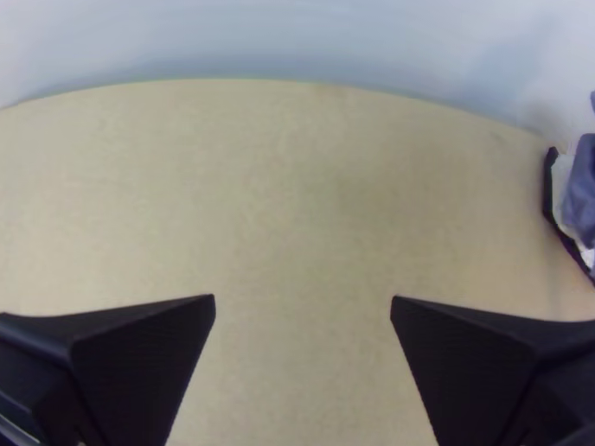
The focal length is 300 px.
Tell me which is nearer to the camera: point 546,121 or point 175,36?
point 175,36

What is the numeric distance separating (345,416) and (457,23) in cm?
49.8

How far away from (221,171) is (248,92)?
117 mm

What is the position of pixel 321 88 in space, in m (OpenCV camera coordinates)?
(0.031, -0.178, 0.366)

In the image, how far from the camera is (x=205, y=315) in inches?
3.87

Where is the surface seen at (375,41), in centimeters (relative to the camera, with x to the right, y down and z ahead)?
(10.4, -24.6, 33.9)

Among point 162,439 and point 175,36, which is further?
point 175,36

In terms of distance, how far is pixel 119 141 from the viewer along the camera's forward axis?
0.293 meters

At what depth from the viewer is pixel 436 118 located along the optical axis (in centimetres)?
39.4

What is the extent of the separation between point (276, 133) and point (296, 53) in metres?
0.127

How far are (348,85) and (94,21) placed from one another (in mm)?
371

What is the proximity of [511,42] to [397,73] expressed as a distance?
0.209 m

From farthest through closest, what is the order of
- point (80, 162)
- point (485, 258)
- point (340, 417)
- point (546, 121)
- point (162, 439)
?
point (546, 121) > point (485, 258) > point (80, 162) > point (340, 417) > point (162, 439)

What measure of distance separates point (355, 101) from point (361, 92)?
0.024 meters

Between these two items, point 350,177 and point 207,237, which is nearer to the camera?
point 207,237

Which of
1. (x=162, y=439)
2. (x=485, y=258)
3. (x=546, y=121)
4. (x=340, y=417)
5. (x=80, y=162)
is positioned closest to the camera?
(x=162, y=439)

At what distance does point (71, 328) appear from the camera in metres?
0.045

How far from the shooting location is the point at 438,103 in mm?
467

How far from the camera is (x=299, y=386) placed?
251mm

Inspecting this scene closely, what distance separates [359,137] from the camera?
351 millimetres

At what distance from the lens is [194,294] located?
0.854ft

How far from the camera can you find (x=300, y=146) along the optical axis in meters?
0.331

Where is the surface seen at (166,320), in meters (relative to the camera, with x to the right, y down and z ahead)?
(-0.036, 0.026, 0.072)
